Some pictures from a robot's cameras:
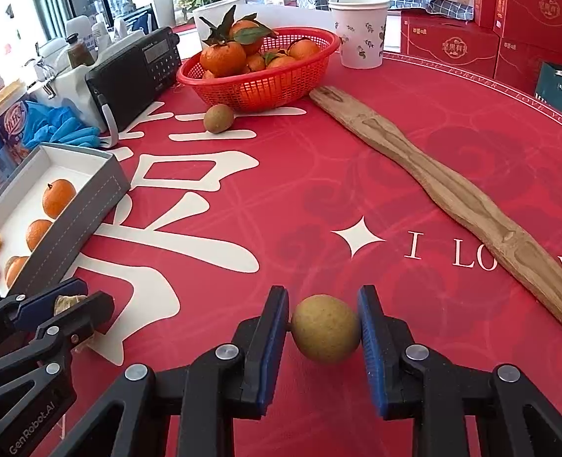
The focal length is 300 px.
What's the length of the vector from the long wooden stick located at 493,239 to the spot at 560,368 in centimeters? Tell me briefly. Straight line: 8.2 cm.
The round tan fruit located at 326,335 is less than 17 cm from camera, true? yes
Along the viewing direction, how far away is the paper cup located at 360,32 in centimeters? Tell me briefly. 27.6 cm, roughly.
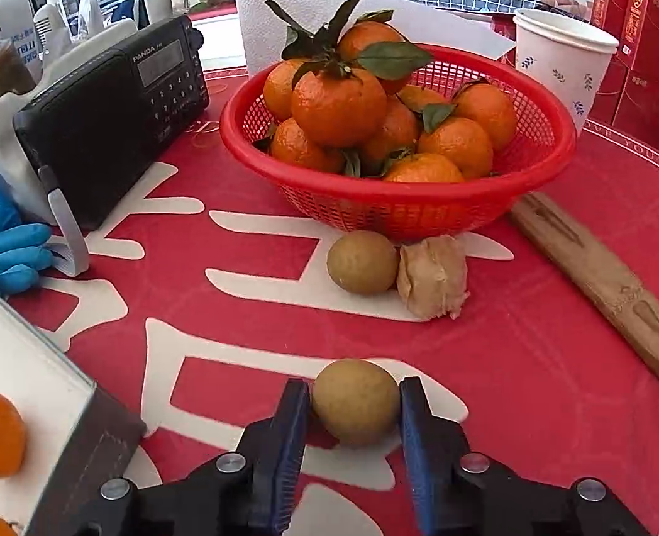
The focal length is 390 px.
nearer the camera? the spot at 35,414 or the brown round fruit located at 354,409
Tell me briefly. The brown round fruit located at 354,409 is closest.
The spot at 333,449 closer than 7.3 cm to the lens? no
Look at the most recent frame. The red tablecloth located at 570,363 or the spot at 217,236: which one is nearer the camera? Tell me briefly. The red tablecloth located at 570,363.
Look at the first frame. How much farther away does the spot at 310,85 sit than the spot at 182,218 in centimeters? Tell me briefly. 5.9 cm more distance.
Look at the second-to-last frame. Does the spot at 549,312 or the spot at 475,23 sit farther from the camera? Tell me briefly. The spot at 475,23 is the more distant one.
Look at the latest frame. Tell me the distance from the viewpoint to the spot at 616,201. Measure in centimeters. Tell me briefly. Estimated at 18.4 cm.
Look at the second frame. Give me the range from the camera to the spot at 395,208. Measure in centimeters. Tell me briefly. It's 13.4 cm away.
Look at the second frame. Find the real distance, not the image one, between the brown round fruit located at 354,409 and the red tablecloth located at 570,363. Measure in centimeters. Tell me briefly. Roughly 8.8 cm in a straight line.
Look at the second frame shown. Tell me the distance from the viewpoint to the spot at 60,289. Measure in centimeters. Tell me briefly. Around 17.7 cm.
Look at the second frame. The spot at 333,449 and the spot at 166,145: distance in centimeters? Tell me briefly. Looks like 23.2 cm.
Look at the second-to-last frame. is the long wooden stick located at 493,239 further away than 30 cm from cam no
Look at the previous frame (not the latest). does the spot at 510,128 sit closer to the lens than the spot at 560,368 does no
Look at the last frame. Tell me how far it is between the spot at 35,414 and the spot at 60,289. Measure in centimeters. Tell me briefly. That's roughly 7.6 cm.
